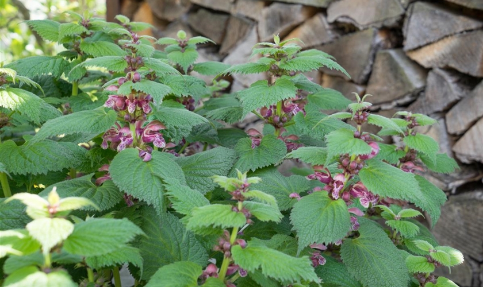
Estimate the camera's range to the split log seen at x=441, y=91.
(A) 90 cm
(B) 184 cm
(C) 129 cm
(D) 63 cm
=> C
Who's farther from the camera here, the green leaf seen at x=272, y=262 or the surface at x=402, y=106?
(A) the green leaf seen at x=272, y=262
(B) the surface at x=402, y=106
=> B
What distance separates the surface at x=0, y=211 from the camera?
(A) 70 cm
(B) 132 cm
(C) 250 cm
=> A
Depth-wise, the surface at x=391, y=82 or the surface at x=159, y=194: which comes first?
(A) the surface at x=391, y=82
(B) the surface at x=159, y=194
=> B
